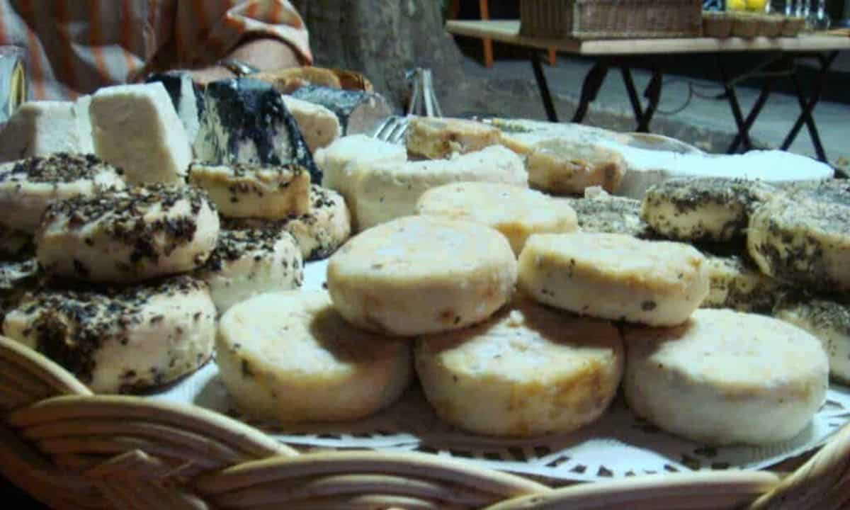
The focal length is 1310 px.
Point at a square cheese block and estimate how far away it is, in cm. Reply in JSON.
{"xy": [140, 132], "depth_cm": 61.1}
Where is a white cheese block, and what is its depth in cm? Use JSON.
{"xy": [522, 371], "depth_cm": 44.7}
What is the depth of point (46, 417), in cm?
45.5
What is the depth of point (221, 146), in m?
0.626
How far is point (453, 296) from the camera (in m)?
0.456
